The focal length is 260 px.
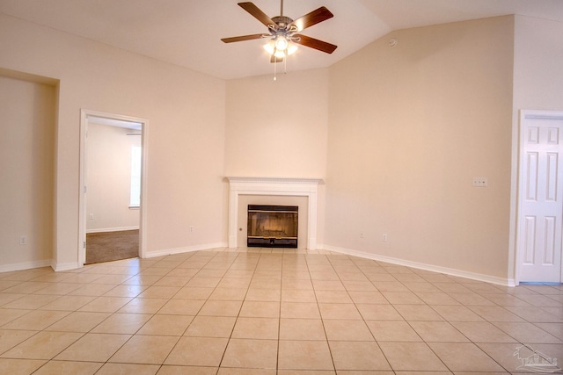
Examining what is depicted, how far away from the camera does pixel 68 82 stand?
11.2 feet

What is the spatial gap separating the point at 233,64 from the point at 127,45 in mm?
1562

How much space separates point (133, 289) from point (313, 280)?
2.11 m

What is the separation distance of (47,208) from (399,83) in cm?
546

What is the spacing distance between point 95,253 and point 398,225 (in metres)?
4.99

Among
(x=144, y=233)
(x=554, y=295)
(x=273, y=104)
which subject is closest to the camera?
(x=554, y=295)

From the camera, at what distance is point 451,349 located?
1.93 meters

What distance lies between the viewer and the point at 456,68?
11.6 feet

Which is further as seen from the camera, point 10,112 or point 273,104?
point 273,104

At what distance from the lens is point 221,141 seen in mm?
4938

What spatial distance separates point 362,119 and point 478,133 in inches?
64.2

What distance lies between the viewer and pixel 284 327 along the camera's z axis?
217 centimetres

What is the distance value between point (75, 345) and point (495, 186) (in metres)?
4.61

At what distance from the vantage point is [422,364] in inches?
68.7

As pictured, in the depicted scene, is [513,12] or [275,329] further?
[513,12]

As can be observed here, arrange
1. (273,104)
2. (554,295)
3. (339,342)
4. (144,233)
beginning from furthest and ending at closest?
(273,104) → (144,233) → (554,295) → (339,342)

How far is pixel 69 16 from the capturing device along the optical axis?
308cm

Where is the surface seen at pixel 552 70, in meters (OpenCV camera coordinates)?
(3.36, -1.45, 3.21)

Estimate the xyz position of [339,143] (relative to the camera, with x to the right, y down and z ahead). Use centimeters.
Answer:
(104, -80, 469)

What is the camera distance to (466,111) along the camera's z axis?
11.4 ft

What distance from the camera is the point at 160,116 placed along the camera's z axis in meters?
4.21

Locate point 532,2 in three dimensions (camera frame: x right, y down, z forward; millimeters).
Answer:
(2822, -2086, 2908)

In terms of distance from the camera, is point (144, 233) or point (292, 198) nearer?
point (144, 233)
